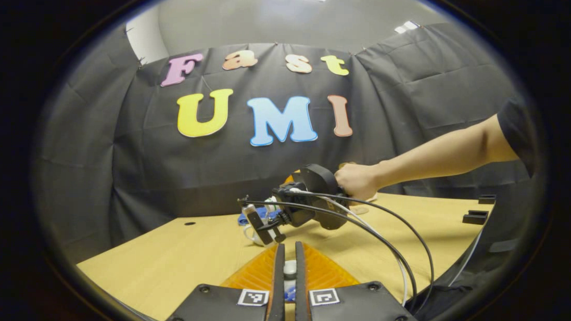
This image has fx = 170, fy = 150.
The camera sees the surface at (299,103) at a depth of 100.8 cm.
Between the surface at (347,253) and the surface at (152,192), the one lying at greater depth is the surface at (152,192).
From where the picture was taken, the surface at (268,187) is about 88.7 cm away.
